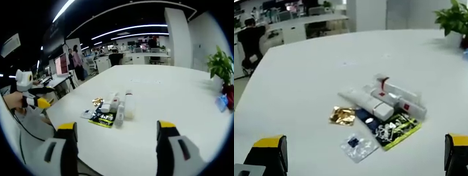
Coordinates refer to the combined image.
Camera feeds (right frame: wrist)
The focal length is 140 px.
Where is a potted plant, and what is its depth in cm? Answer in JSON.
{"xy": [459, 20], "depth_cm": 76.6}
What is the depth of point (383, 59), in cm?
67.1
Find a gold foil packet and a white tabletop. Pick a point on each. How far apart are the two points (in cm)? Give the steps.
Gold foil packet: at (341, 116), depth ≈ 35.4 cm
White tabletop: at (309, 67), depth ≈ 60.7 cm
Difference in the image plane ≈ 23.9 cm
Depth difference = 60.7 - 35.4 = 25.3 cm
Total distance = √(difference in the image plane² + depth difference²) = √(23.9² + 25.3²) = 34.8 cm
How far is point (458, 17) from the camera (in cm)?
77.4
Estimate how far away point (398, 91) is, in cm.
39.8
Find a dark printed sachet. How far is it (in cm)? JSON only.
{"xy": [396, 130], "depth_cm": 30.6}
